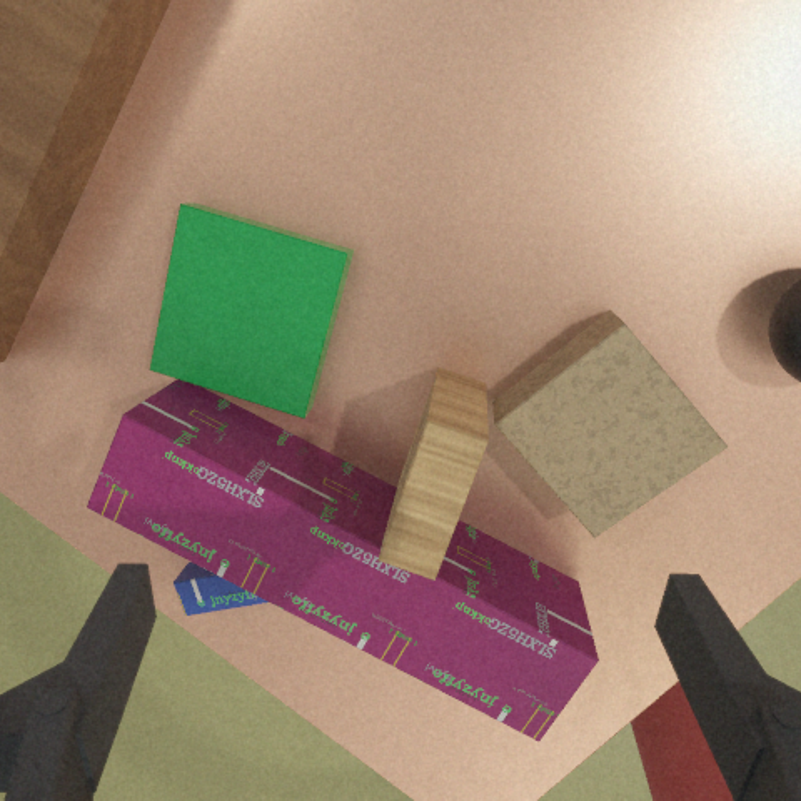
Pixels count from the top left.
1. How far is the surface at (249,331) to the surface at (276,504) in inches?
Approximately 4 inches.
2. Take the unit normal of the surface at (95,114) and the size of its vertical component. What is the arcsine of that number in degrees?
Approximately 0°.
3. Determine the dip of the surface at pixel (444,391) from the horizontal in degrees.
Approximately 90°.
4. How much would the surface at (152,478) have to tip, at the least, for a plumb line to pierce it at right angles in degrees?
Approximately 0°.
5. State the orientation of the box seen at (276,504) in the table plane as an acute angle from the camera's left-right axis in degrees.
Approximately 27°.
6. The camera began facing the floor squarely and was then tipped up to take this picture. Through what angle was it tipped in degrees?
Approximately 17°.
